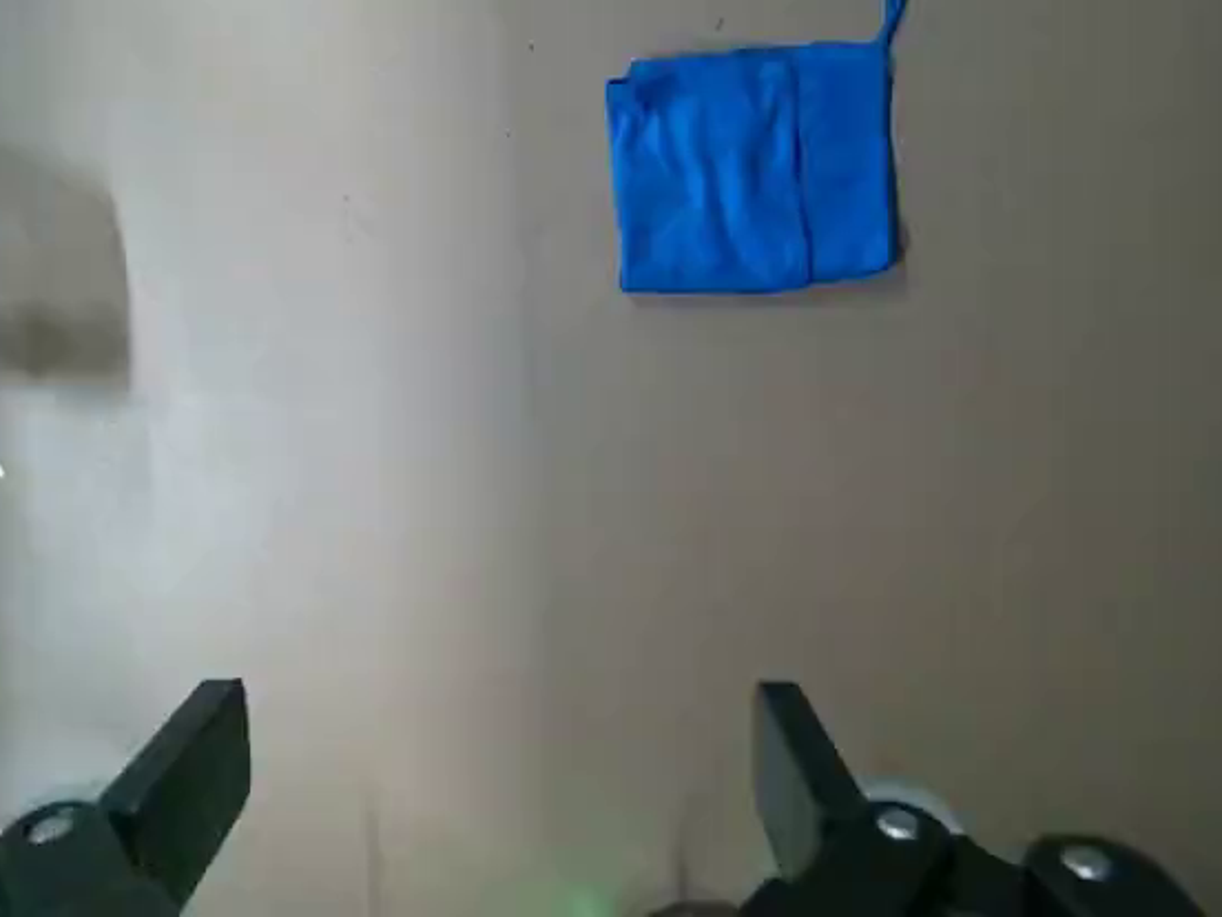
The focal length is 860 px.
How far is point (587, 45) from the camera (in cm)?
53.7
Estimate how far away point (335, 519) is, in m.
0.61
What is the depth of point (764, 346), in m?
0.56
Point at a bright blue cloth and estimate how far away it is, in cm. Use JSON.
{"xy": [751, 153], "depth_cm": 53.0}
